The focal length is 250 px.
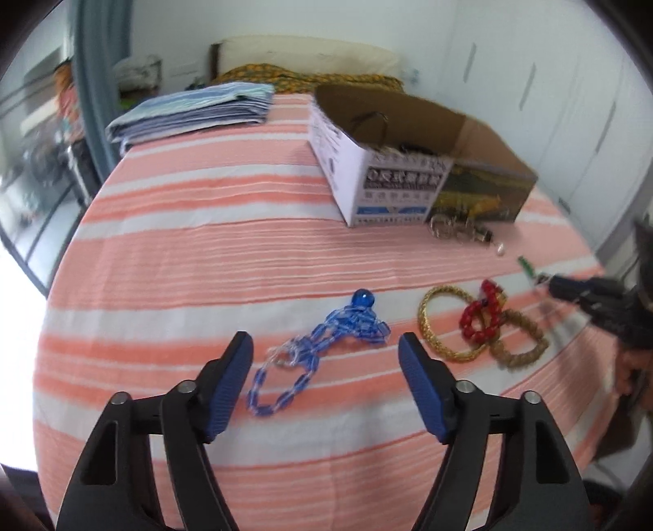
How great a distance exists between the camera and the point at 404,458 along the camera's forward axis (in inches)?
4.41

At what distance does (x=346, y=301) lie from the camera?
178mm

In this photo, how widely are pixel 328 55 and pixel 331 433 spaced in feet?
7.818

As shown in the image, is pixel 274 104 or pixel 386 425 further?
pixel 274 104

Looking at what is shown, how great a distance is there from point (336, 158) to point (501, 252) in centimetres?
21.1

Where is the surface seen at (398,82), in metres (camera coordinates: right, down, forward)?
(0.683, -1.746, 1.795)

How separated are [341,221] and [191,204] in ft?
0.498

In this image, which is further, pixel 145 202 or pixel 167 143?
pixel 167 143

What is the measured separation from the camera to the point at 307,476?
10.3cm

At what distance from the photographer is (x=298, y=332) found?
0.159m

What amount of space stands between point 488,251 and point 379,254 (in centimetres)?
14.0

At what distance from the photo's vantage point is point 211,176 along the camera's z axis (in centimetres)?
25.6

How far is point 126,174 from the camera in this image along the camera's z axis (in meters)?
0.254

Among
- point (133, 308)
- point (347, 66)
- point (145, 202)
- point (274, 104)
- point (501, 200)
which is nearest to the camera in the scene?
point (133, 308)

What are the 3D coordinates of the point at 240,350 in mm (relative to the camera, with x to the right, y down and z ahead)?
(-36, 35, 101)

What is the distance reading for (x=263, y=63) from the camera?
55.96 inches

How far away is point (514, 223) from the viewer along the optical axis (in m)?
0.294

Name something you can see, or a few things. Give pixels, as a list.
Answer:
- gold rope ring (445, 323)
- tan bead bracelet (518, 343)
- blue bead necklace (322, 347)
- red bead bracelet (481, 317)
